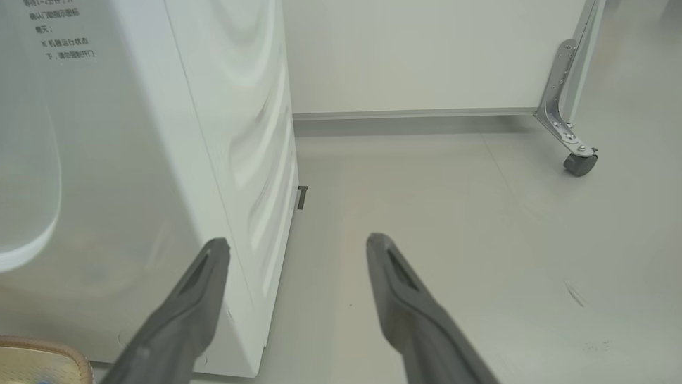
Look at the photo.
Farther one, the spot at x=269, y=2 or the grey floor at x=554, y=266?
the grey floor at x=554, y=266

If I'm looking through this camera, how far away is the small castor at x=579, y=163? In centimeters, please.
78.2 cm

the depth at the white panel at x=433, y=25? In centimeters, please.
77.2 cm

does the spot at x=667, y=318 sit closer to the lens than the spot at x=588, y=44 does
Return a boolean.
true

